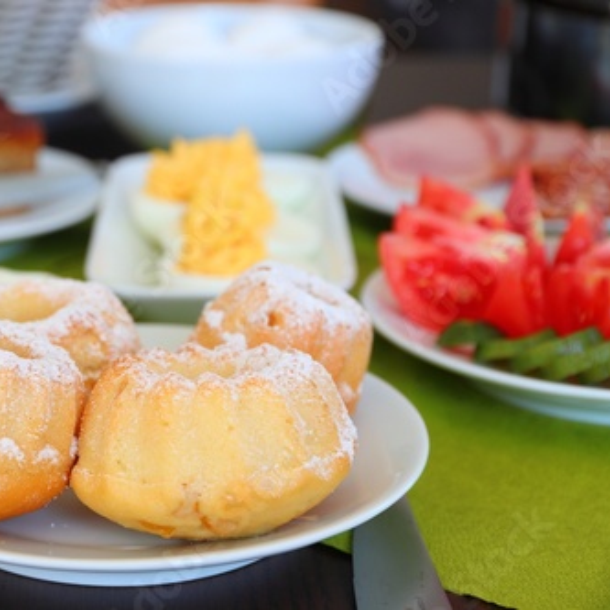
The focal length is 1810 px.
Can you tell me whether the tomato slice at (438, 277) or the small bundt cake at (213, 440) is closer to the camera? The small bundt cake.
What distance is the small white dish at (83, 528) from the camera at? Approx. 56.7 cm.
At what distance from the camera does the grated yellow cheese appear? Approx. 76.3 cm.
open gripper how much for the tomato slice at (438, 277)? Approx. 4.4 cm.
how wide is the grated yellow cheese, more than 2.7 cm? Yes.
